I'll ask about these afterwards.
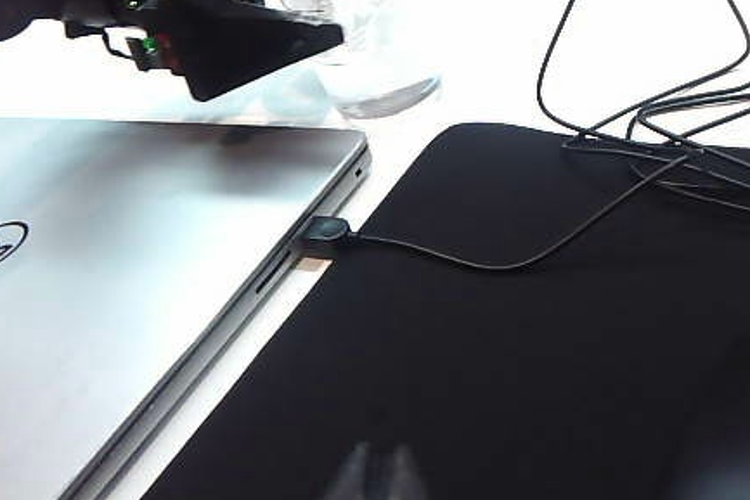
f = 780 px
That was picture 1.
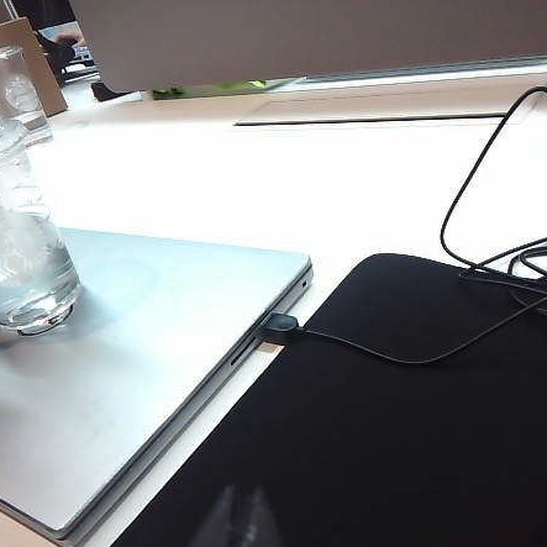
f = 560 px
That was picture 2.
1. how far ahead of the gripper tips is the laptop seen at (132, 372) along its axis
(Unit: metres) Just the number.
0.190
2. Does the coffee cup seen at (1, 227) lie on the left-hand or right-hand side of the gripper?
left
